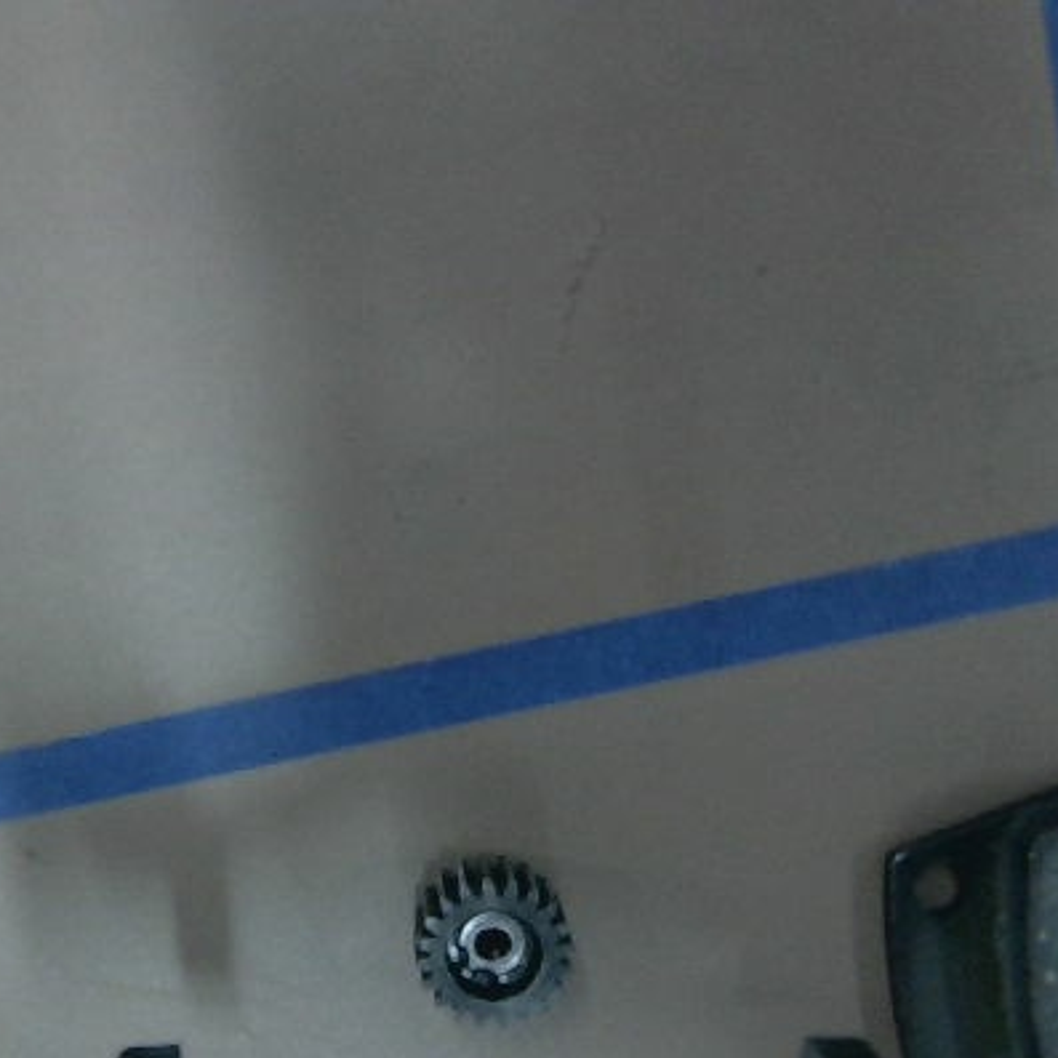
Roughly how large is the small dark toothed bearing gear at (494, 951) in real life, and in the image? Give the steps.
Physical size ~ 2.3 cm
Endpoints: (494, 856), (494, 1019)
Size in pixels = 1019 - 856 = 163 px
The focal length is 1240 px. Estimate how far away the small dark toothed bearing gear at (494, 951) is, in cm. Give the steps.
Depth = focal length * physical size / size in pixels = 1240 * 2.3 / 163 = 17.5 cm
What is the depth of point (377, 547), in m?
0.169
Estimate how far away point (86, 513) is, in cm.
16.8
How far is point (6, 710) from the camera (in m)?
0.172
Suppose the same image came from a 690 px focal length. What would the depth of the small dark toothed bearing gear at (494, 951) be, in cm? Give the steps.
Depth = focal length * physical size / size in pixels = 690 * 2.3 / 163 = 9.7 cm
